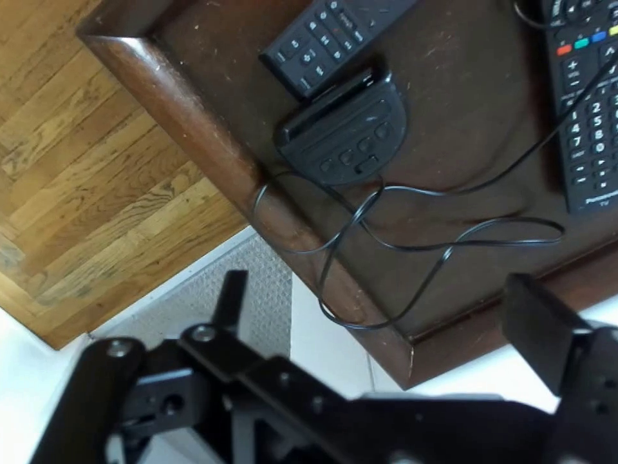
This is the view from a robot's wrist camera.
distance camera to the black alarm clock @ (x=347, y=134): 33.2 cm
camera depth of the point at (x=331, y=422): 7.9 cm
the point at (x=591, y=228) to the black alarm clock @ (x=347, y=134) straight line: 24.4 cm
distance camera to the point at (x=299, y=48): 32.3 cm
camera range to the point at (x=591, y=228): 42.3 cm
